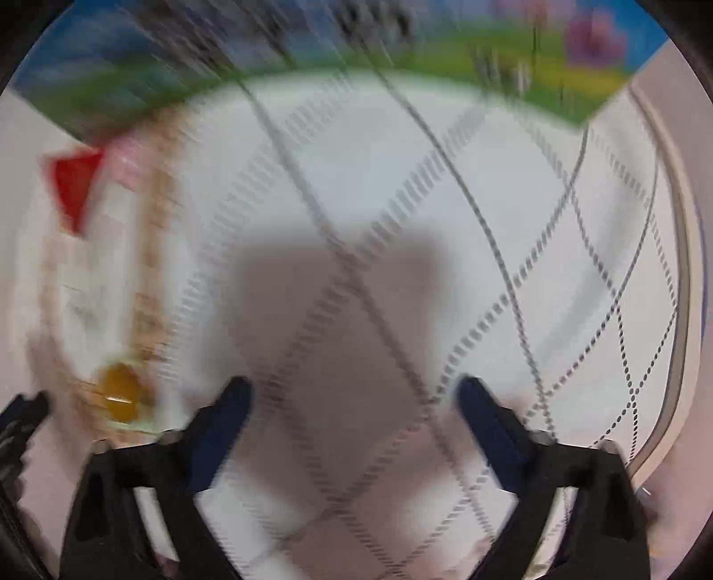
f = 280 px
depth of the spot at pixel (x=391, y=294)
I'd say 13.3 centimeters.

What's the range from the camera to the spot at pixel (x=484, y=270)?
About 13.0 centimeters.

depth from camera for the spot at pixel (x=574, y=406)
12.2 centimeters from the camera.

